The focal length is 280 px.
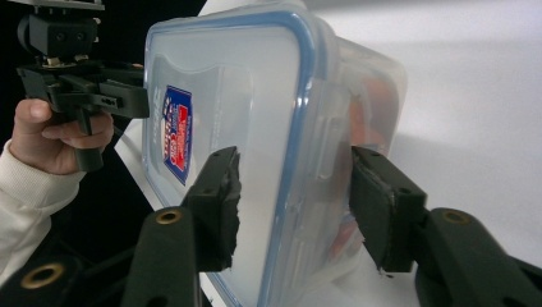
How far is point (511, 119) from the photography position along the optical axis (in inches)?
5.19

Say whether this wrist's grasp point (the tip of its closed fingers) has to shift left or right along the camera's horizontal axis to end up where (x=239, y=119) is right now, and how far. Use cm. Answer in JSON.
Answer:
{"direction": "left", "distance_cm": 2.2}

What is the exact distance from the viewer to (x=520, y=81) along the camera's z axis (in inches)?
5.35

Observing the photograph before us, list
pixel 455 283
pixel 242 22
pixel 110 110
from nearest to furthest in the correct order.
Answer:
pixel 455 283 < pixel 242 22 < pixel 110 110

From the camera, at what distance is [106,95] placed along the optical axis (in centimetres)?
21.3

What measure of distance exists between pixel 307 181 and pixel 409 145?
10.2cm

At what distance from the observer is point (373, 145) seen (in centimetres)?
12.7

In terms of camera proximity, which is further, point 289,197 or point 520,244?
point 520,244

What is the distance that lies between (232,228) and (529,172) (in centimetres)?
13.1

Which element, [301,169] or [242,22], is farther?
[242,22]

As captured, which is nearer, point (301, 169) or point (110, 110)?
point (301, 169)

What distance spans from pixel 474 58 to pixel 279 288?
0.16 meters

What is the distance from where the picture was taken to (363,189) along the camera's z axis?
8.7 centimetres

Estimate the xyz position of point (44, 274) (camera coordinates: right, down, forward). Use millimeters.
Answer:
(-40, 22, 49)

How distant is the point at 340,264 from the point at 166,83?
16.8 centimetres

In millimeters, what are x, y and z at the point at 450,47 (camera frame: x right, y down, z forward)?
(109, -63, 166)

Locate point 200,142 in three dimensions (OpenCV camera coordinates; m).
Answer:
(-0.043, -0.006, 0.169)

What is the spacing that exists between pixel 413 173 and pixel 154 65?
206 mm

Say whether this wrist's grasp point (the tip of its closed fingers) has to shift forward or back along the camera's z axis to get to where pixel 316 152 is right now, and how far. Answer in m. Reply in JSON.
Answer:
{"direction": "back", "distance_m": 0.027}

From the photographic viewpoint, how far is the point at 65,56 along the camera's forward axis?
25.0 centimetres

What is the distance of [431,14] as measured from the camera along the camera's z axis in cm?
18.4

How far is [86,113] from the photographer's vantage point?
9.20 inches

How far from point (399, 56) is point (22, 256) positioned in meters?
0.46

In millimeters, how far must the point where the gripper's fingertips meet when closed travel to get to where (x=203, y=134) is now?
73

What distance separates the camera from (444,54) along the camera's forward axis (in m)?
0.17

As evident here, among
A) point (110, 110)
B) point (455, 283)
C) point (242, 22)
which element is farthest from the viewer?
point (110, 110)

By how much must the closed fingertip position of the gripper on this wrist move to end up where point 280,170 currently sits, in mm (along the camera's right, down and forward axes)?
(-6, -1, -26)
